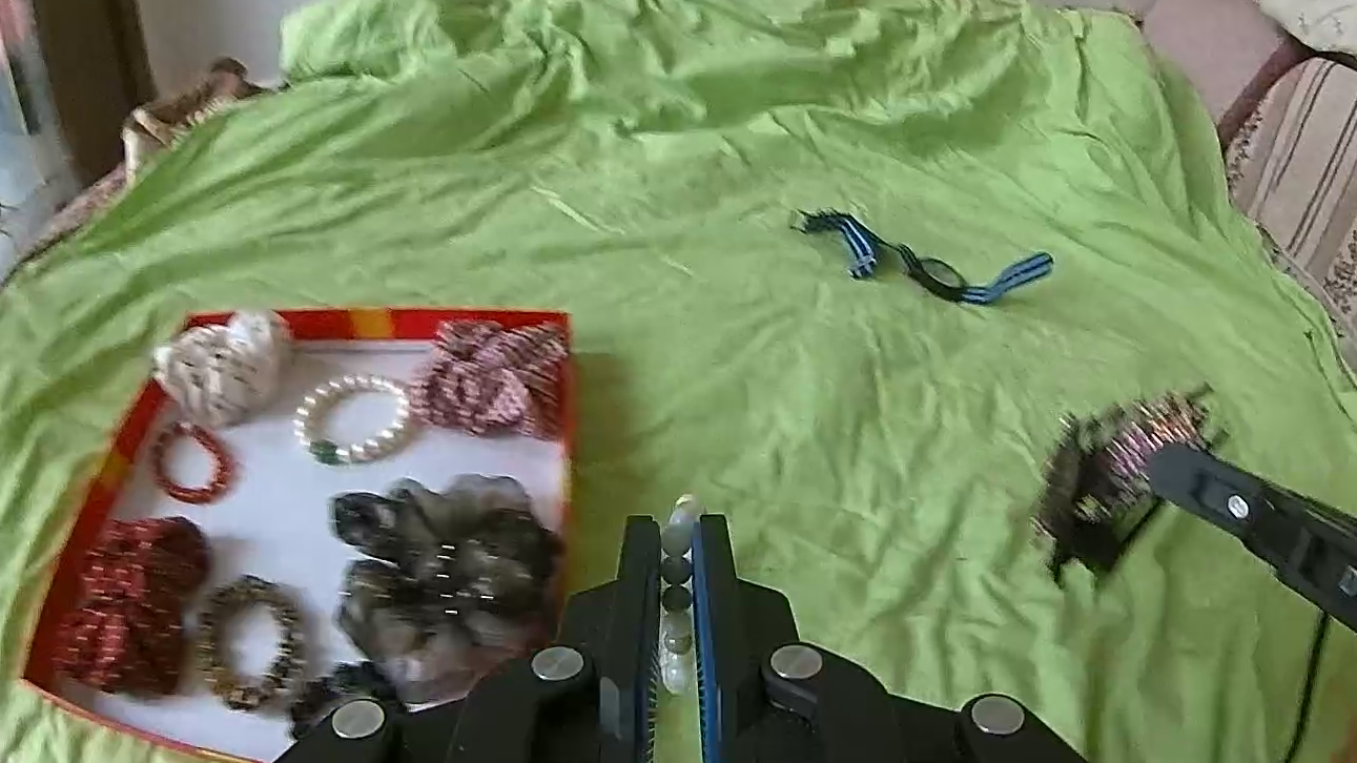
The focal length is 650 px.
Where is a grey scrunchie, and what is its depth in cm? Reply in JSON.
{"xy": [452, 570], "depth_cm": 21.7}
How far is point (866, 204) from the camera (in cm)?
54.2
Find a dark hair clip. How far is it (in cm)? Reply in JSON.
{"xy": [1109, 475], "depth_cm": 18.9}
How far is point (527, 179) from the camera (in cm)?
53.9
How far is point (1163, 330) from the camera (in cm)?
43.6
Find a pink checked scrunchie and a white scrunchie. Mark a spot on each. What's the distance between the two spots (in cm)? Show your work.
Pink checked scrunchie: pixel (489, 386), depth ≈ 31.4 cm
White scrunchie: pixel (226, 354), depth ≈ 29.6 cm
Offset in the image plane ≈ 15.8 cm
Depth offset = 31.4 − 29.6 = 1.8 cm
Total distance = √(offset in the image plane² + depth offset²) = √(15.8² + 1.8²) = 15.9 cm
